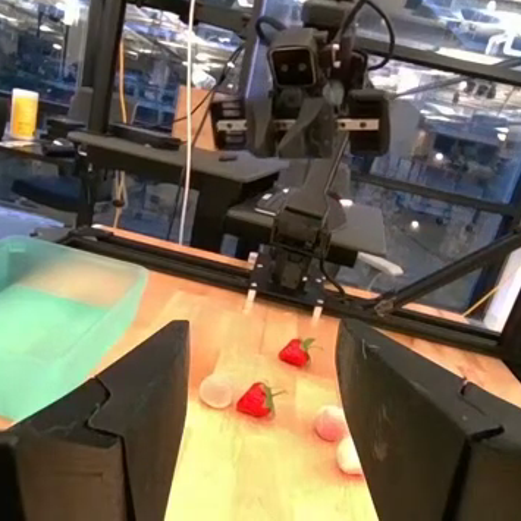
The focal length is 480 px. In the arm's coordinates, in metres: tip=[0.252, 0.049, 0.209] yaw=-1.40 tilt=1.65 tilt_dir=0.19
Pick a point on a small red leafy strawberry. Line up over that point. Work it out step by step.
Small red leafy strawberry: at (256, 402)
Where the gripper would land: below the image
Error right in the image: about 0.064 m
Error up in the image: about 0.306 m
Image right, in the arm's axes = (cos(yaw), sin(yaw)) = (cos(-1.40), sin(-1.40)) = (0.170, -0.985)
Image up, in the arm's axes = (-sin(yaw), cos(yaw)) = (0.985, 0.170)
Move = error right * image right + error up * image up = 0.064 * (0.170, -0.985) + 0.306 * (0.985, 0.170) = (0.312, -0.011) m
Target = tip + move = (0.252, 0.049) + (0.312, -0.011) = (0.564, 0.038) m
Distance to move = sqrt(0.312^2 + (-0.011)^2) = 0.312 m
Already lined up (within 0.02 m)? 0.312 >= 0.02, so no
